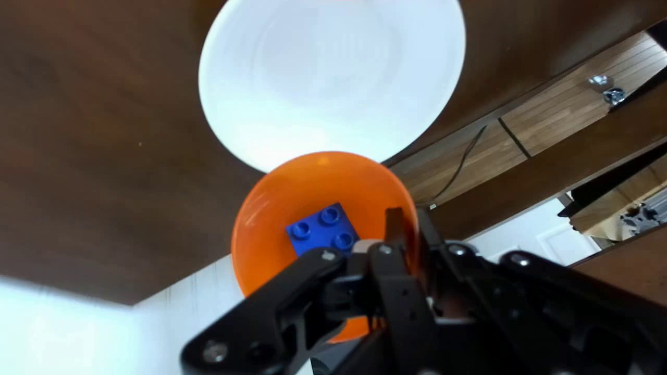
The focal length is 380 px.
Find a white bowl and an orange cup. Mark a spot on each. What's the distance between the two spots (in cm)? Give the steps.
White bowl: at (330, 73), depth ≈ 21.1 cm
Orange cup: at (316, 185), depth ≈ 18.6 cm
Gap in the image plane ≈ 6.2 cm
Depth gap = 21.1 − 18.6 = 2.5 cm
Straight-line distance = √(gap in the image plane² + depth gap²) = √(6.2² + 2.5²) = 6.7 cm
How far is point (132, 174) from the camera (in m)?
0.246
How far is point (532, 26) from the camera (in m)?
0.239
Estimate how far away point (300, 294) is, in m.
0.103
